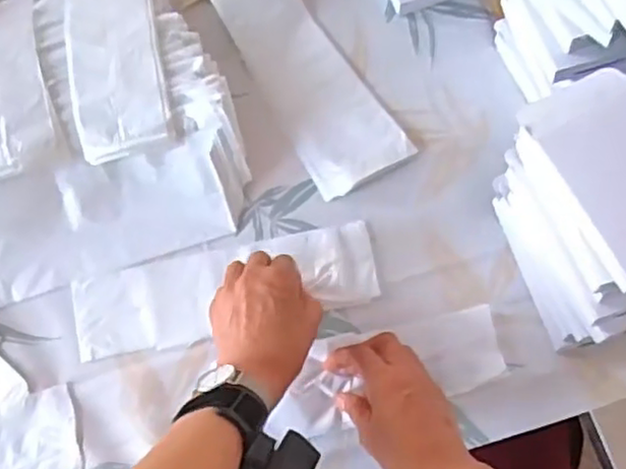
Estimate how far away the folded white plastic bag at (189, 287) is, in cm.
62.8
